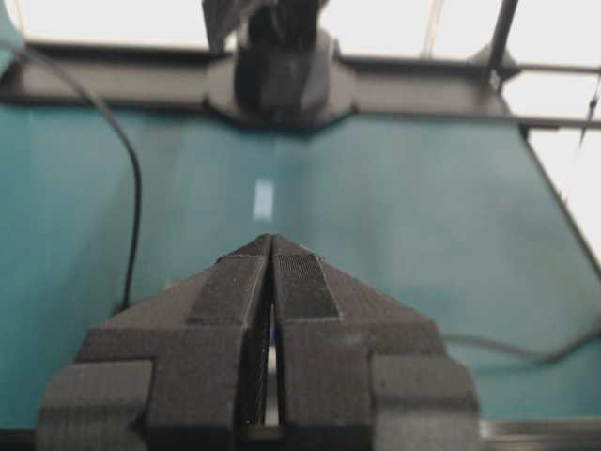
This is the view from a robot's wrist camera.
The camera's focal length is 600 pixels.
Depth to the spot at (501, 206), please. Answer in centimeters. Its depth is about 63.9 cm.
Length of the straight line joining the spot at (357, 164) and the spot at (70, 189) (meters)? They're about 0.315 m apart.
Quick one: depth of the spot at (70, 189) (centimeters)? I'd say 62.9 cm.
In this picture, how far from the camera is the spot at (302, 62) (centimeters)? It's 65.4 cm away.
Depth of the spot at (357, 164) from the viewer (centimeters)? Maybe 68.7 cm.
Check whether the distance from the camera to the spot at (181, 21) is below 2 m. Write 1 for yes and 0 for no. 1
